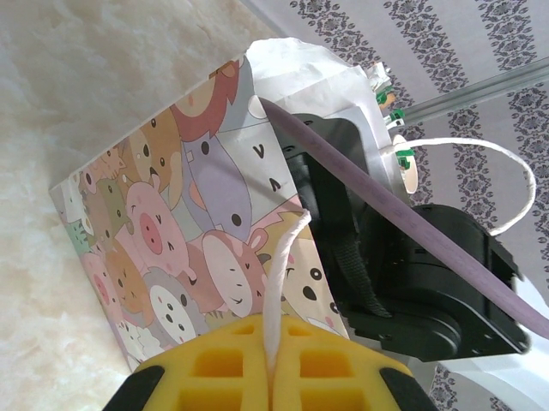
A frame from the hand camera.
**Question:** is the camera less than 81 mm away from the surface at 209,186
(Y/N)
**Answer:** N

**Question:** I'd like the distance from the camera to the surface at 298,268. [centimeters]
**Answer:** 14.4 cm

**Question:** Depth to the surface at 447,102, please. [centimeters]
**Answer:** 88.2 cm

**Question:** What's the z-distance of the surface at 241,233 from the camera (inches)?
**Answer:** 6.3 in

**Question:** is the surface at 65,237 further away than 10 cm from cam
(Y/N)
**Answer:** Y

